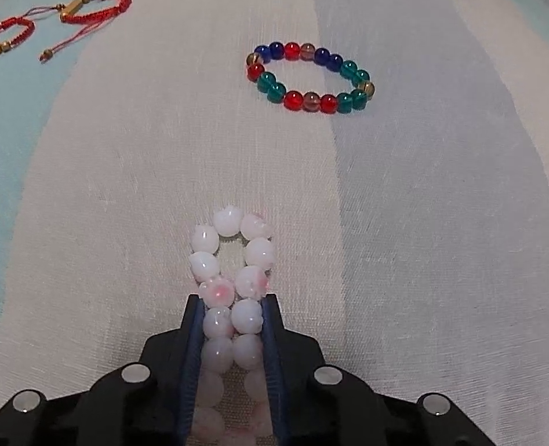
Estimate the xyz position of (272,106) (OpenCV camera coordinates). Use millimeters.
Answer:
(0, -60, 177)

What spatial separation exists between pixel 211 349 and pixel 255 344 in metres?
0.015

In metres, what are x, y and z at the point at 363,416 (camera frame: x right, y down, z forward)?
(0.019, 0.039, 0.064)

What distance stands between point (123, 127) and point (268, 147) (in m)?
0.073

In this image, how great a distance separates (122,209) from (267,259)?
0.215ft

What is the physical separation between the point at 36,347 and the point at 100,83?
0.144 m

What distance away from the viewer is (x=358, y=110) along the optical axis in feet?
0.597

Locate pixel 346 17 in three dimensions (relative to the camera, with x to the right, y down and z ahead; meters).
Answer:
(0.057, -0.151, 0.229)

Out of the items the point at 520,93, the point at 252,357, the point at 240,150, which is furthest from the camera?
the point at 520,93

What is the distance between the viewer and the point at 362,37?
21.7 cm

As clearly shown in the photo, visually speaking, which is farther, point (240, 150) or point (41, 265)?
point (240, 150)

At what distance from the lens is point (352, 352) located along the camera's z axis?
0.129 m

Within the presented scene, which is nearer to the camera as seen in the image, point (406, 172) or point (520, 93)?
point (406, 172)

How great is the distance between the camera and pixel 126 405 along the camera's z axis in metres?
0.063

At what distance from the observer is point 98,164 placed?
151 mm

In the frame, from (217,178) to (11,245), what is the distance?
0.332 ft

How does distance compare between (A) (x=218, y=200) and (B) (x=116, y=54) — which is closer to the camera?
(A) (x=218, y=200)

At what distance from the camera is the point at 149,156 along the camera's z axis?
156 millimetres

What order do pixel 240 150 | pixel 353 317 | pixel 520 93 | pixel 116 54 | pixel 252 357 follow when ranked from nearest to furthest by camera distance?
pixel 252 357, pixel 353 317, pixel 240 150, pixel 116 54, pixel 520 93

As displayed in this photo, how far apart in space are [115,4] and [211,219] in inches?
8.05

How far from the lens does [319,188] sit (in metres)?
0.158

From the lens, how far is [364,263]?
14.5 cm

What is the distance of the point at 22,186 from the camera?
142mm
